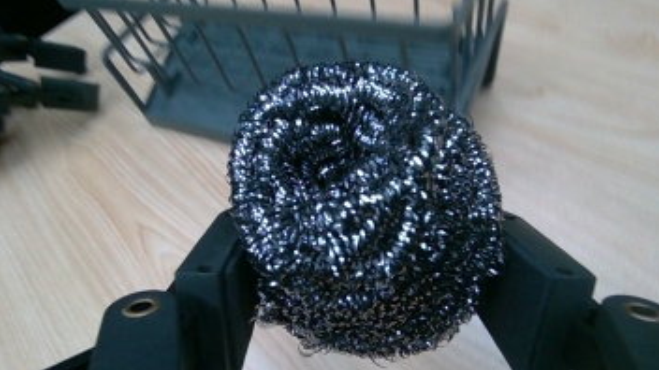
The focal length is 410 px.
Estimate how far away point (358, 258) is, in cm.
6.9
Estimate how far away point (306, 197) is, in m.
0.075
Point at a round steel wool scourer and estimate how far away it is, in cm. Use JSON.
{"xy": [367, 197], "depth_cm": 7.0}
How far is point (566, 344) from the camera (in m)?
0.074
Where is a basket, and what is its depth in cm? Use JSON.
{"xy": [420, 38], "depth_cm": 14.1}
